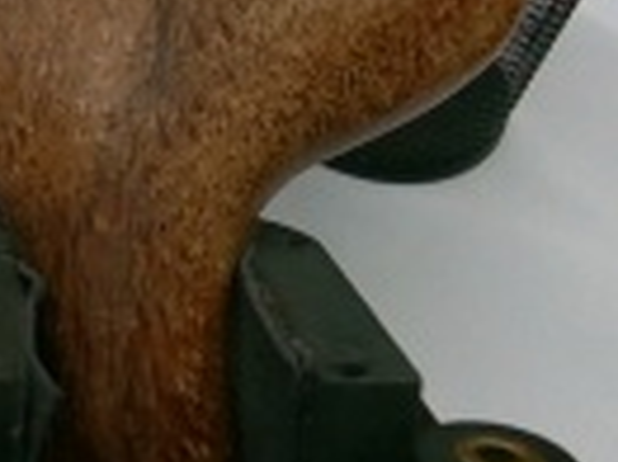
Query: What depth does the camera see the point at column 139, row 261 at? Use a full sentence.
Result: In camera coordinates, the point at column 139, row 261 has a depth of 7.4 cm.
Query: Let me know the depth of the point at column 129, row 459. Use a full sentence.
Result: The z-distance from the camera to the point at column 129, row 459 is 7.3 cm.
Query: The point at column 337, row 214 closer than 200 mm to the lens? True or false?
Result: false
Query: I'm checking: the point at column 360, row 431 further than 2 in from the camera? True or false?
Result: true
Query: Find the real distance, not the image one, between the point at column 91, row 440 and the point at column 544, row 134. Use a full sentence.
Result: Measured in 3D, the distance from the point at column 91, row 440 to the point at column 544, row 134 is 27.3 cm.
